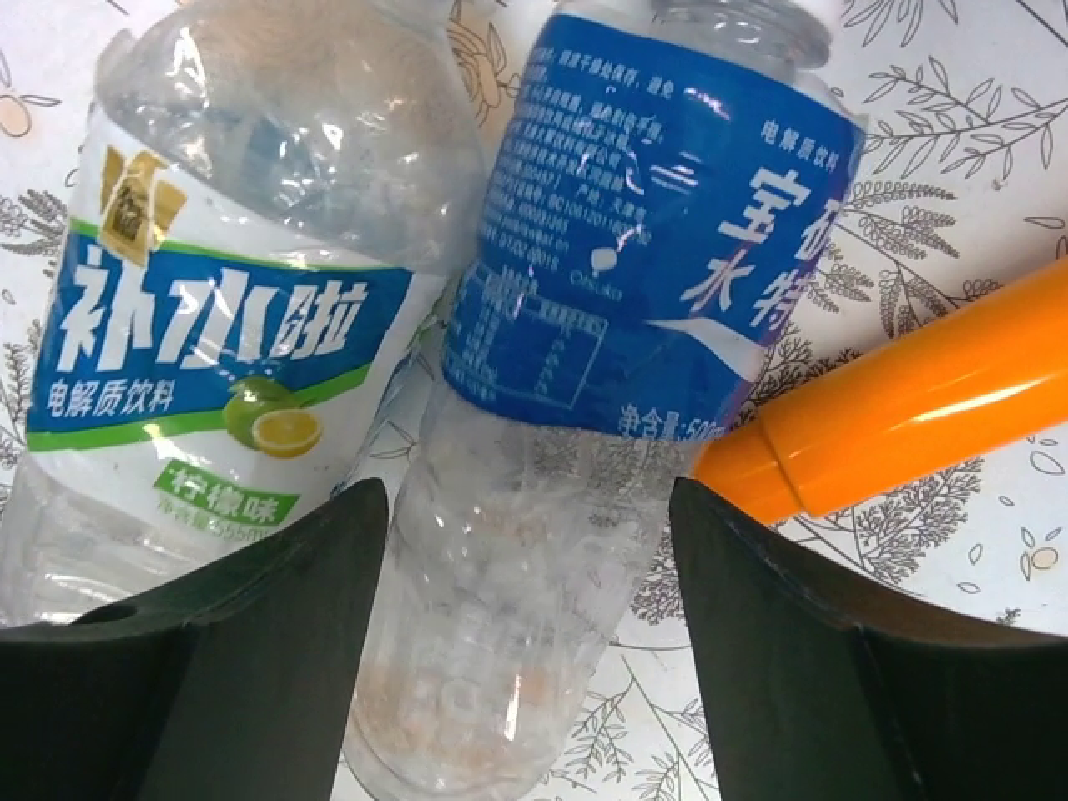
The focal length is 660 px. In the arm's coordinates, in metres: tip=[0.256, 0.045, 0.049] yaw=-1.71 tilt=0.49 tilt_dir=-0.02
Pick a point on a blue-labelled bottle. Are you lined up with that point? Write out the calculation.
Blue-labelled bottle: pixel (673, 174)
Spot straight below the gripper: (539, 427)
Gap right in the image ≈ 0.025 m
Gap up in the image ≈ 0.070 m
Image right, in the arm's axes = (cos(yaw), sin(yaw)) = (cos(-1.71), sin(-1.71)) = (-0.139, -0.990)
Image up, in the arm's axes = (-sin(yaw), cos(yaw)) = (0.990, -0.139)
Move = gap right × image right + gap up × image up = 0.025 × (-0.139, -0.990) + 0.070 × (0.990, -0.139) = (0.066, -0.034) m
New position = tip + move = (0.256, 0.045) + (0.066, -0.034) = (0.322, 0.011) m
Length of the move = √(0.066² + (-0.034)²) = 0.074 m
Lined up (within 0.02 m)? 0.074 ≥ 0.02, so no
